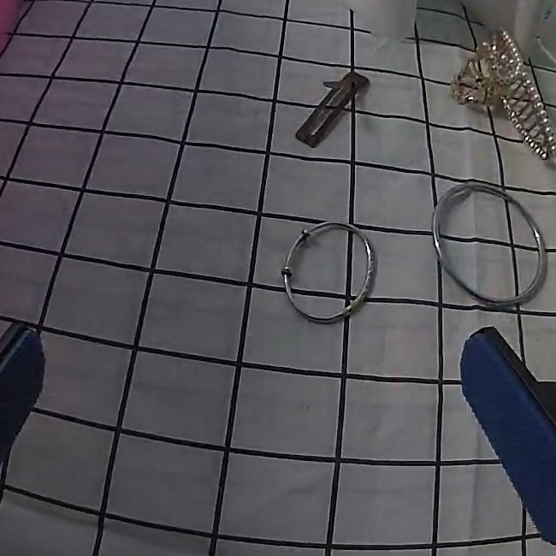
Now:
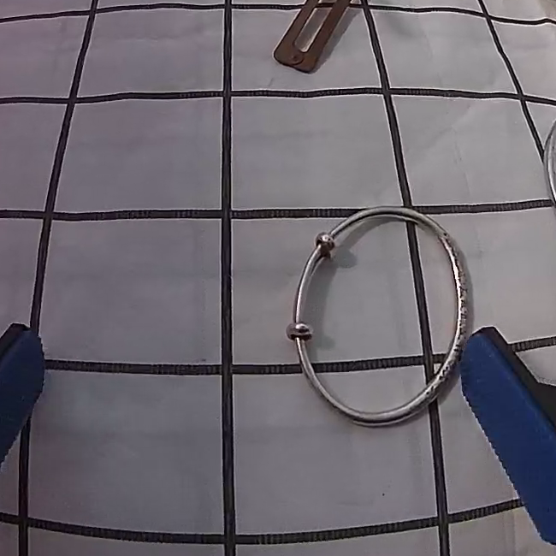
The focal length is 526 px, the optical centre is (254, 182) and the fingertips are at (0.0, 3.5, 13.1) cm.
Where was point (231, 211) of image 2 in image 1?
[262, 212]
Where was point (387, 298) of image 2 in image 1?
[332, 265]
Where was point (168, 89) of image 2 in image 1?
[236, 145]
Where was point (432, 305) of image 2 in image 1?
[354, 272]
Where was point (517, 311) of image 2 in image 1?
[401, 285]
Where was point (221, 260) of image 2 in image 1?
[253, 235]
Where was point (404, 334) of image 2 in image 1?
[338, 283]
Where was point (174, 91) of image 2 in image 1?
[239, 147]
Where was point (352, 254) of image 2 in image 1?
[318, 241]
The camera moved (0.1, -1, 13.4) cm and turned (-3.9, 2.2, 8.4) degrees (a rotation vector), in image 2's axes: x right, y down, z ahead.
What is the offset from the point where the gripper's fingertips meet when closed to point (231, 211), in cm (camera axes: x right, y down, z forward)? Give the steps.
Match in image 1: (262, 212)
Lens distortion: small
With the camera's turn undone = (262, 212) rotated by (3.9, -2.2, -8.4) degrees = (244, 176)
Parallax in y = 176 − 211 = -35 px
Pixels from centre = 176 − 182 = -6 px
Depth = (focal length × move down − pixels from centre × move ahead) / parallax = (526 × (-1) − (-6) × 13.4) / (-35) = (-526 − (-80.4)) / (-35) = -445.6 / (-35) = 12.7 cm
Right of the camera = (x − centre x) × depth / focal length = (231 − 254) × 12.7 / 526 = -0.6 cm
Down from the camera = (y − centre y) × depth / focal length = (211 − 182) × 12.7 / 526 = 0.7 cm
Offset = (right, down, depth) − fingertips = (-0.6, 0.7, 12.7) − (0.0, 3.5, 13.1) = (-0.6, -2.8, -0.4) cm
If I closed now, would that point be between the fingertips? no
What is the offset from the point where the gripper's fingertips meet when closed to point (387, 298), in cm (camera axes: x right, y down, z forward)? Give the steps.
Match in image 1: (332, 265)
Lens distortion: small
With the camera's turn undone = (332, 265) rotated by (3.9, -2.2, -8.4) degrees = (320, 218)
Parallax in y = 218 − 298 = -80 px
Pixels from centre = 218 − 182 = 36 px
Depth = (focal length × move down − pixels from centre × move ahead) / parallax = (526 × (-1) − 36 × 13.4) / (-80) = (-526 − 482.4) / (-80) = -1008.4 / (-80) = 12.6 cm
Right of the camera ≈ 3.3 cm
Down from the camera ≈ 2.9 cm
Offset = (right, down, depth) − fingertips = (3.3, 2.9, 12.6) − (0.0, 3.5, 13.1) = (3.3, -0.6, -0.5) cm
If I closed now, would that point be between the fingertips? maybe
